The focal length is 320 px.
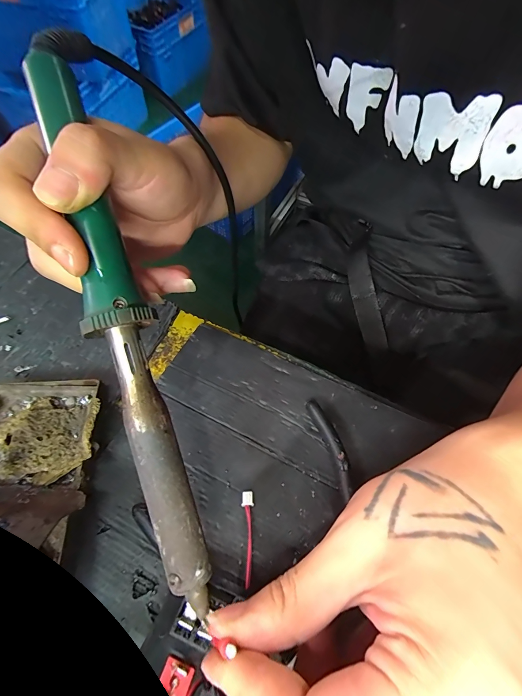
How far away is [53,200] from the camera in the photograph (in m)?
0.126

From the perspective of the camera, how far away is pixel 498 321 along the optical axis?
305 mm

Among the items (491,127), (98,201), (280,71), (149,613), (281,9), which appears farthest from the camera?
(280,71)

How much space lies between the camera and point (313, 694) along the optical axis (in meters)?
0.085

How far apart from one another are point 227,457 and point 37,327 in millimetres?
185

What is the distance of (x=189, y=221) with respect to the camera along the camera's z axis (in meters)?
0.213

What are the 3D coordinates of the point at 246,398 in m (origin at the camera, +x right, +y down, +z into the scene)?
(-0.010, 0.036, 0.227)

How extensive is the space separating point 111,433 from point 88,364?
0.194 ft

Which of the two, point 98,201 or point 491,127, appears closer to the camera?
point 98,201

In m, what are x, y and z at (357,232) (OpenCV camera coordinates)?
(0.111, -0.133, 0.367)

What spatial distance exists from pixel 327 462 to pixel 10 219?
0.209m

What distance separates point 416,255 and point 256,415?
237 mm

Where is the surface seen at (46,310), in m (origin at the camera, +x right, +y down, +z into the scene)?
(-0.176, -0.031, 0.262)

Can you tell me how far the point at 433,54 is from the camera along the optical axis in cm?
17.9

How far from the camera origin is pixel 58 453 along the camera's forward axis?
0.629 feet

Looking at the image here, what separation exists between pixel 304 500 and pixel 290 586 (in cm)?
8.6

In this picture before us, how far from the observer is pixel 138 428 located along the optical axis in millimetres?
139

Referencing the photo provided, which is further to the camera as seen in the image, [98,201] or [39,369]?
[39,369]

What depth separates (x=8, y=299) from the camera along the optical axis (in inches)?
10.37

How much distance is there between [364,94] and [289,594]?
11.87 inches

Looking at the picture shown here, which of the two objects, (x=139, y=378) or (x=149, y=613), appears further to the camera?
(x=149, y=613)

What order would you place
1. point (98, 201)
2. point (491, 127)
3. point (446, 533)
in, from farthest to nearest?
point (491, 127)
point (98, 201)
point (446, 533)

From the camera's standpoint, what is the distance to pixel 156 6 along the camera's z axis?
5.122ft
